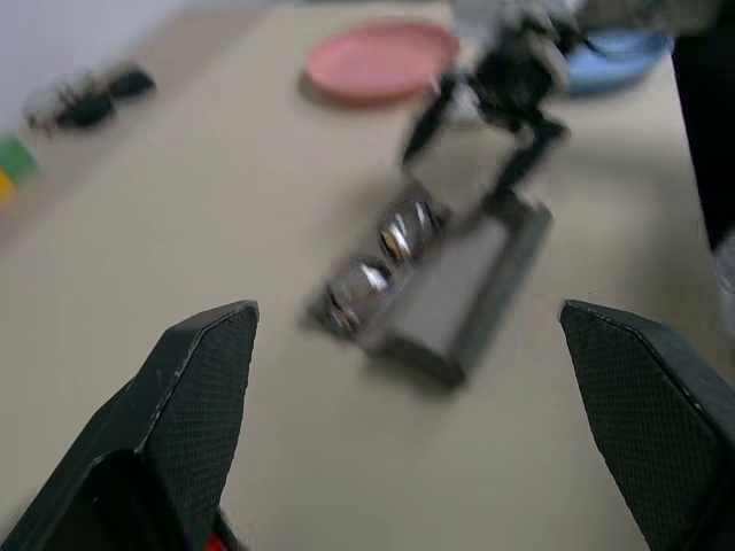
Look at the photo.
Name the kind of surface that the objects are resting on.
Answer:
A beige tabletop
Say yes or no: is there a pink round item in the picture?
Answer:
Yes, there is
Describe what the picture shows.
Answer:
Two dark gripper jaws frame a pale table where another robotic gripper reaches toward an open grey case holding a pair of glasses, with a pink plate and a blue dish behind it.
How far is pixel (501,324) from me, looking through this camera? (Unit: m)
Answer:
~0.302 m
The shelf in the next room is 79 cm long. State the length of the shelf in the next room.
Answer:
79 cm
